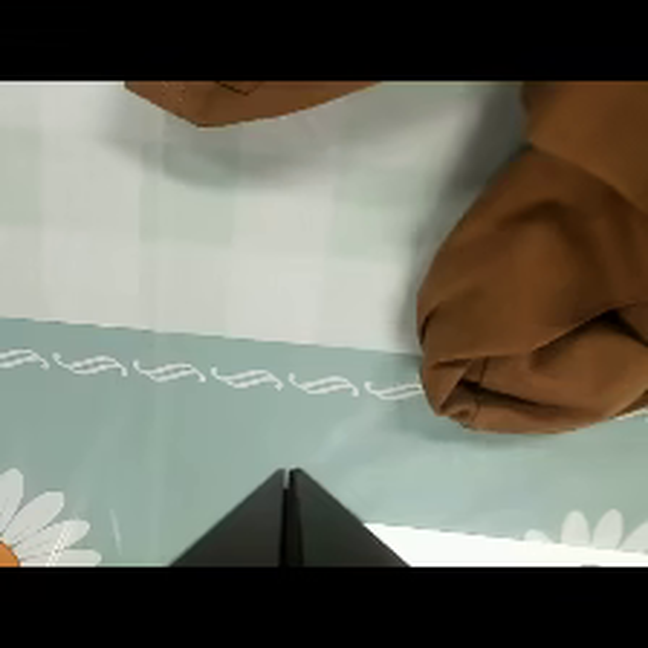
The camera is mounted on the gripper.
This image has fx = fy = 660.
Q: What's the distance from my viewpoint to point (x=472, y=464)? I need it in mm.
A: 335mm.
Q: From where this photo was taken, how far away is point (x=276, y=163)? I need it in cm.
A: 28.0cm.
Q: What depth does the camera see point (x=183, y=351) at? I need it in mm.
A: 311mm.
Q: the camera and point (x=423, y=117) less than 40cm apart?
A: Yes.
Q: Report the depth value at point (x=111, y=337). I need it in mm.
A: 307mm.
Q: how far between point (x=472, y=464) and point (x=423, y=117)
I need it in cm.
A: 16.9cm.
